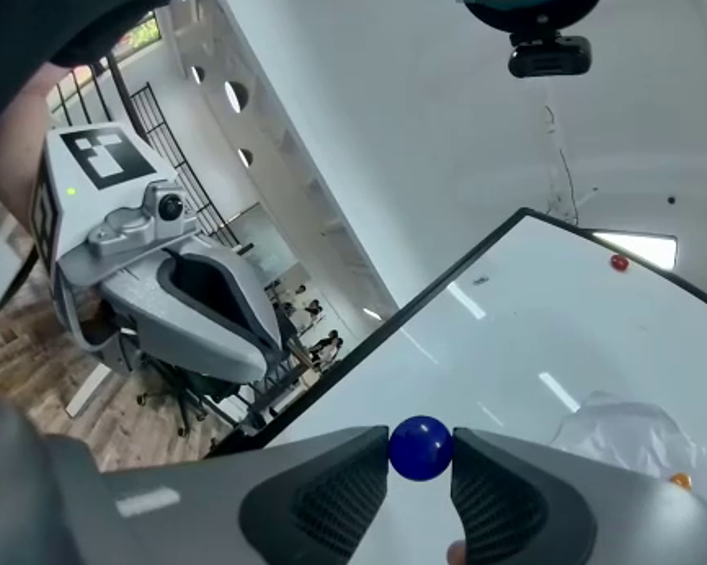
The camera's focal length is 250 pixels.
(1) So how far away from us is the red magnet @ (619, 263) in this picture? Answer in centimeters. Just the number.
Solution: 23.2
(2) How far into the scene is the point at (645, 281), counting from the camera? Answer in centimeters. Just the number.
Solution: 19.8
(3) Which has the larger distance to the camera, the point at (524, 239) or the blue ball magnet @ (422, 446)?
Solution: point at (524, 239)
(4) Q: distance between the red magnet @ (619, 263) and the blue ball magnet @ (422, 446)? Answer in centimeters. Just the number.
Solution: 40.0
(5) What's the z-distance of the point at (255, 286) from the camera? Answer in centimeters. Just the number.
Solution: 17.1
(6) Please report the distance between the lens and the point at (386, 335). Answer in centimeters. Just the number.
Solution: 30.5
